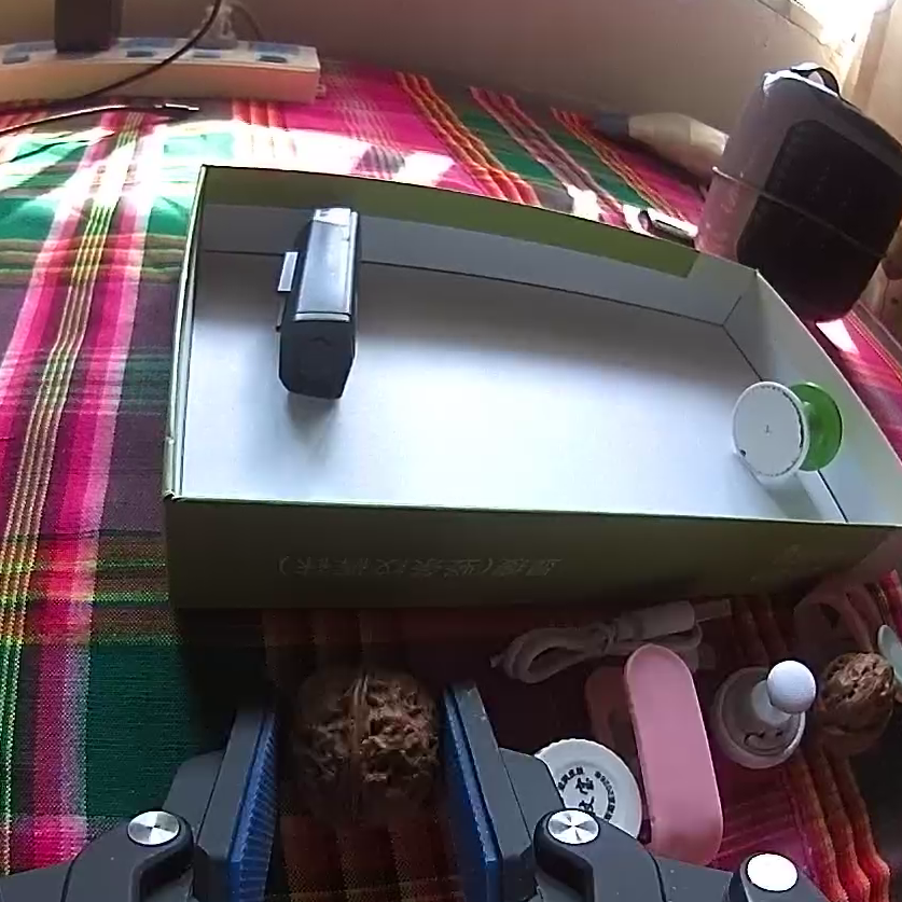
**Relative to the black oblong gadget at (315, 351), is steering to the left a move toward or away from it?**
toward

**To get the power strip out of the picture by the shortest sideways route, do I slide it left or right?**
left

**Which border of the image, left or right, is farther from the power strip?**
right

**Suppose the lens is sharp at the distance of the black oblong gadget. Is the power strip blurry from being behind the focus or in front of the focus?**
behind the focus

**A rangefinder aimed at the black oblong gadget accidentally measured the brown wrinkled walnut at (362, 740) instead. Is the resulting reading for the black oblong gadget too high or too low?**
too low

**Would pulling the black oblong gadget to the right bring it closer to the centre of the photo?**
yes

